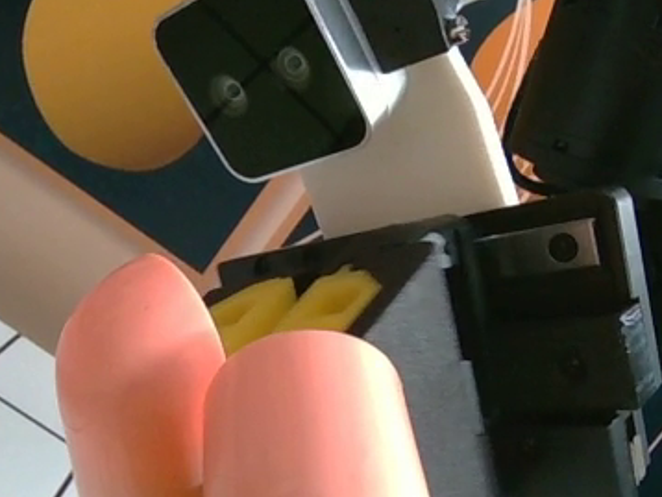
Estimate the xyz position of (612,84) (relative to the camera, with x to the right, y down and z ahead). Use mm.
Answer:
(73, -42, 198)

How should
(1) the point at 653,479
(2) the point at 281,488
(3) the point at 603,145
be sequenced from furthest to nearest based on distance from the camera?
(1) the point at 653,479 > (3) the point at 603,145 > (2) the point at 281,488

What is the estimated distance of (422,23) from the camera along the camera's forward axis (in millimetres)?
149

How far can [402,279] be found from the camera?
127 mm

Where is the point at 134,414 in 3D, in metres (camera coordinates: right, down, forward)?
(-0.021, 0.018, 0.076)

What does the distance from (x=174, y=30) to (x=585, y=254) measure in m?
0.10

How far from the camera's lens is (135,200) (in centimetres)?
64.9

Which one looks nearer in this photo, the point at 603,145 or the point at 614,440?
the point at 614,440

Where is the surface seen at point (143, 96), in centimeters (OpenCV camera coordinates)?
(-16.0, -12.8, 63.1)

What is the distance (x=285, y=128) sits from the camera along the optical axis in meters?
0.16

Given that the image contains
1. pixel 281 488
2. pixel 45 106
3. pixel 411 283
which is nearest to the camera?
pixel 281 488

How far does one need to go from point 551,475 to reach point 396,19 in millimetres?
96

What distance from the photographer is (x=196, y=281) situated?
66.4 centimetres

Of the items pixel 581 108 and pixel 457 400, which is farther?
pixel 581 108

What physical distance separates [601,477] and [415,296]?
0.06 m

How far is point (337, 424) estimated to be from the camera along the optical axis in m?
0.06

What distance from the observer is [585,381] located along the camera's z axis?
142 mm

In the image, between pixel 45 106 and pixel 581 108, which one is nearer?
pixel 581 108

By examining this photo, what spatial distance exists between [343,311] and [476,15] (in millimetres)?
540

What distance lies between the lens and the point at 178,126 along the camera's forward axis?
0.64m

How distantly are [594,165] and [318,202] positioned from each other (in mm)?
77

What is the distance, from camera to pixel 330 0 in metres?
0.15

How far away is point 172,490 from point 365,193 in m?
0.11
